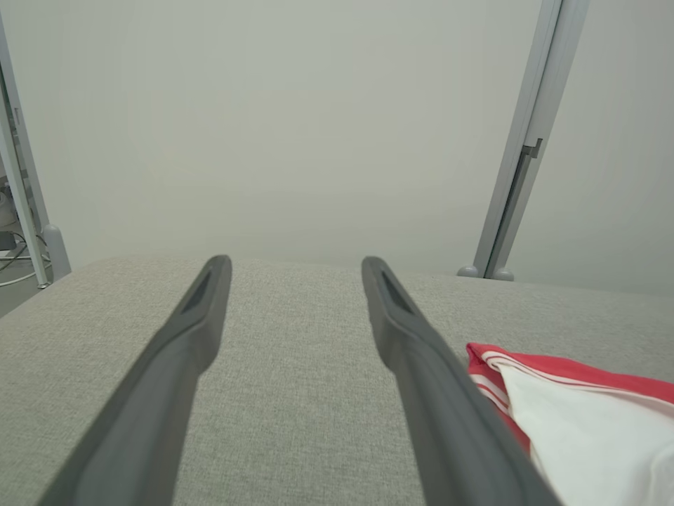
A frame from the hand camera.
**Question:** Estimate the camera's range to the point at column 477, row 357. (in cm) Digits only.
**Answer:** 27.9

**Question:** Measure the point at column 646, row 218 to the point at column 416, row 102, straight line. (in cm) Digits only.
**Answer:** 50.2

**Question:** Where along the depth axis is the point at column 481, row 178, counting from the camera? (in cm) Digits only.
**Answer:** 67.6

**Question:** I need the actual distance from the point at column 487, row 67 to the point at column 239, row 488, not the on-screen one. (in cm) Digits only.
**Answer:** 67.6

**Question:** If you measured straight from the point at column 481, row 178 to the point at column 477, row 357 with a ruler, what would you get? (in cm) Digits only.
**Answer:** 48.5

